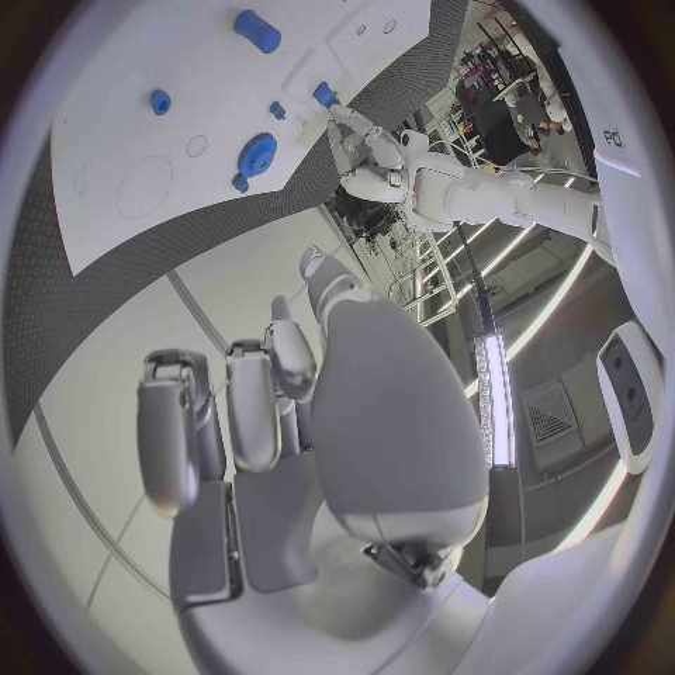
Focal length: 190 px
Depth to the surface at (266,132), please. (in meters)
0.198 m

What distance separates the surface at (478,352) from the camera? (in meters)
0.560 m

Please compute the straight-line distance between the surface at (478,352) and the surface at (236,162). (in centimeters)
78.9 cm

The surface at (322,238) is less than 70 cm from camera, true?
no

